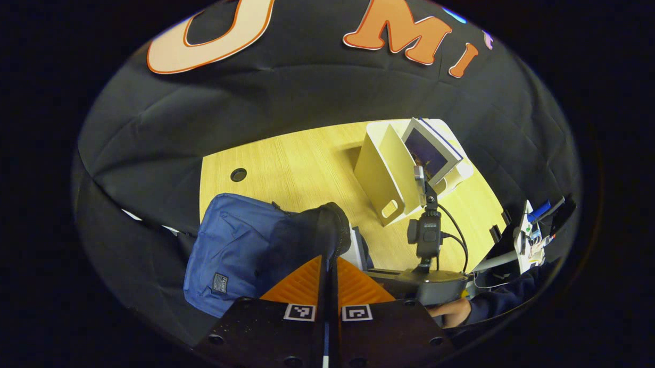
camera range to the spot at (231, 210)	12.7 inches
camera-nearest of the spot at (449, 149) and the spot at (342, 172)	the spot at (449, 149)
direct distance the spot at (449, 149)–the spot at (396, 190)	6.6 inches
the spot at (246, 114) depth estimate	17.4 inches
